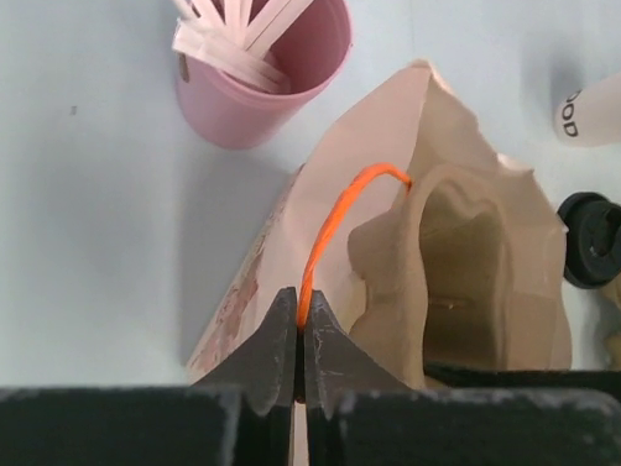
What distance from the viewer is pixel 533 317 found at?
21.5cm

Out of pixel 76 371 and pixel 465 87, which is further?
pixel 465 87

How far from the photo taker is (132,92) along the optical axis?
419mm

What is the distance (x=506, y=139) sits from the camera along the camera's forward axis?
544mm

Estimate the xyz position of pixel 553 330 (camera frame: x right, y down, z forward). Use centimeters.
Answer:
(11.2, 4.5, 21.8)

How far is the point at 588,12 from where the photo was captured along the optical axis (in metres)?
0.589

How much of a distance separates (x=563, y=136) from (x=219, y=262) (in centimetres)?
42.4

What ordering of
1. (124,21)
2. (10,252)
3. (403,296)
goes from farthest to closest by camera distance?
(124,21)
(10,252)
(403,296)

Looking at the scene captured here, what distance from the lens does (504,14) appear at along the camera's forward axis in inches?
21.60

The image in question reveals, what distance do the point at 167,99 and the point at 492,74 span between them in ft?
1.172

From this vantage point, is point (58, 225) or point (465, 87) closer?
point (58, 225)

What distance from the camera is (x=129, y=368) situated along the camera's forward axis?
40.7 centimetres

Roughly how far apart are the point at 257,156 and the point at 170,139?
81 mm

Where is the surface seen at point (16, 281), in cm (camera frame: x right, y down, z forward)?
(-23.8, 3.9, 38.2)

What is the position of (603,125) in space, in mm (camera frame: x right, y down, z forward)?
(309, -114, 502)

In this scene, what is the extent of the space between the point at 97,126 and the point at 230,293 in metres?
0.185

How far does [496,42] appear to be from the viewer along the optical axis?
544 mm

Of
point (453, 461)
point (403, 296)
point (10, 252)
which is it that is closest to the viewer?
point (453, 461)

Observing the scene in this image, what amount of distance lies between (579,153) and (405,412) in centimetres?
64.2

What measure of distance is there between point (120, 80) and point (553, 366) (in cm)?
39.2

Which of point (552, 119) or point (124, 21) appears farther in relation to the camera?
point (552, 119)

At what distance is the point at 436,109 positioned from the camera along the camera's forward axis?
197 mm

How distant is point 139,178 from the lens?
417 mm
